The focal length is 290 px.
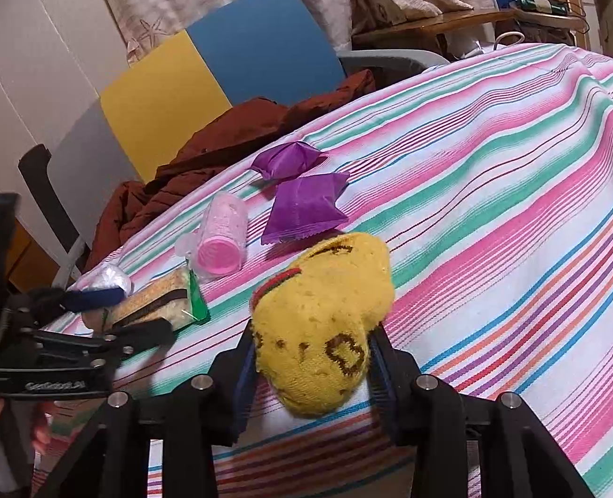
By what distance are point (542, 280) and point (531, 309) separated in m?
0.016

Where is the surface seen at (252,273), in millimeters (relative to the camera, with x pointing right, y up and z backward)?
(-36, -17, -193)

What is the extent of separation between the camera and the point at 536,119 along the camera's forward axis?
16.8 cm

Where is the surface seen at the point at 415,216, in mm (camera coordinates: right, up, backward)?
(64, 19, -162)

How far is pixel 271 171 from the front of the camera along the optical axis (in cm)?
24.2

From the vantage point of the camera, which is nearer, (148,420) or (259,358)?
(148,420)

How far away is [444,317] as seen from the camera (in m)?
0.111

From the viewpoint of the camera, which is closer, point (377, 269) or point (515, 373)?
point (515, 373)

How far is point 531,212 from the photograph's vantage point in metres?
0.121

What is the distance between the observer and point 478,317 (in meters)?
0.103

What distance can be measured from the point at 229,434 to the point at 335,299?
5.6 centimetres

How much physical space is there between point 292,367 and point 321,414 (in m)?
0.031

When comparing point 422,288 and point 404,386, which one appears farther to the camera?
point 422,288

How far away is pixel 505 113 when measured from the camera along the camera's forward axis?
190 mm

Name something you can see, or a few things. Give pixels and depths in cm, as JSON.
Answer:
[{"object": "packet", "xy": [160, 298], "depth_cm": 18.8}, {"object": "yellow rolled sock", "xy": [326, 336], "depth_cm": 9.3}]

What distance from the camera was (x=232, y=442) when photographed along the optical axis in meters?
0.066

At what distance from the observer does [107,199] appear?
2.743 ft

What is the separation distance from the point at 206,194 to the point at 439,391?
1.068ft
